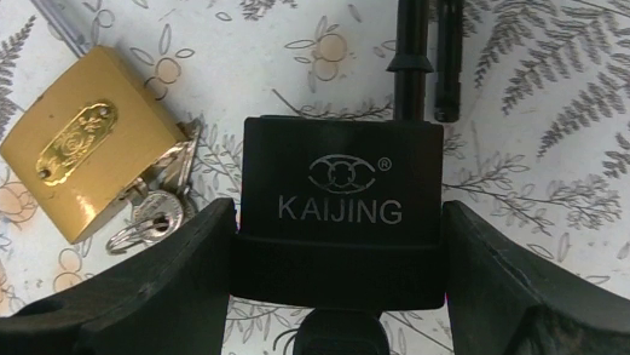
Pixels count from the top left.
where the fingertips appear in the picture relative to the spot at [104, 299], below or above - above
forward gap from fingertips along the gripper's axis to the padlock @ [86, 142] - 34 millimeters
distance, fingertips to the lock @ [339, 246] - 18 millimeters
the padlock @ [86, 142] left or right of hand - left
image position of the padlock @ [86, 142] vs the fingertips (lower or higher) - higher
